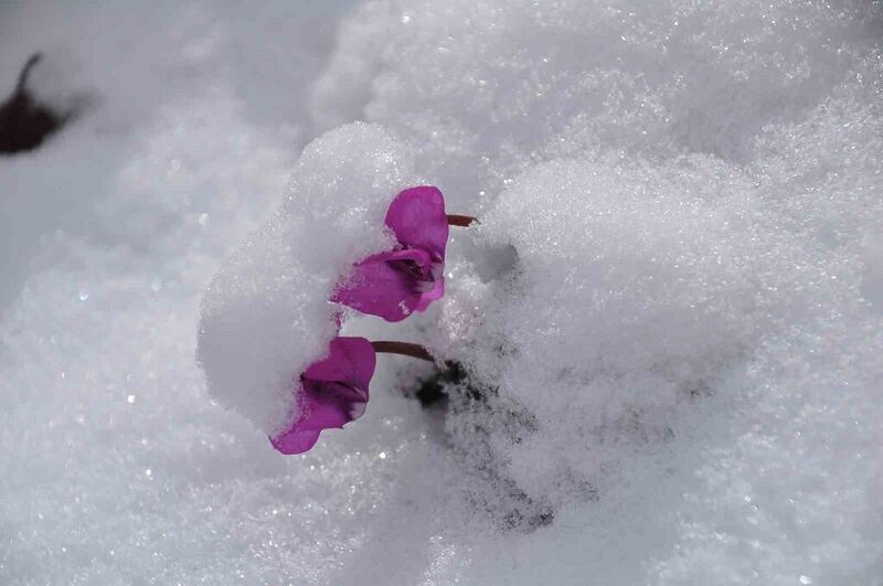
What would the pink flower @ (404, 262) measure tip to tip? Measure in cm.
Approx. 2.0 cm
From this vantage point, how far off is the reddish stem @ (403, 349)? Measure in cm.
Approx. 18.9 cm
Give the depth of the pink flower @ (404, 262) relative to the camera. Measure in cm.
Approx. 17.4 cm
